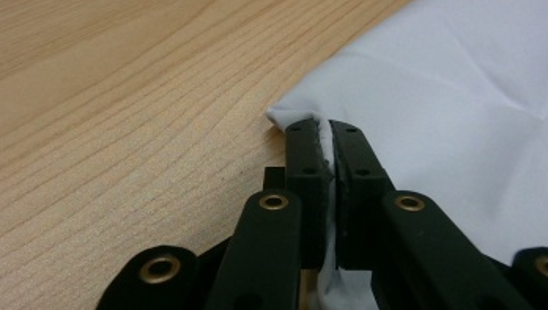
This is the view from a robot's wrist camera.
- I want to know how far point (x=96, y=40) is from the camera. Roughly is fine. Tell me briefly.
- 13cm.
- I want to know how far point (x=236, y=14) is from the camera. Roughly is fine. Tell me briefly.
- 15cm.
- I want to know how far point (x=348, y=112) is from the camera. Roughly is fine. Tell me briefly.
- 11cm.
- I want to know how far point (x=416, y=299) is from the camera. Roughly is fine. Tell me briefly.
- 6cm.
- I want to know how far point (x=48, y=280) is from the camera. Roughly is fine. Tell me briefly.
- 9cm.
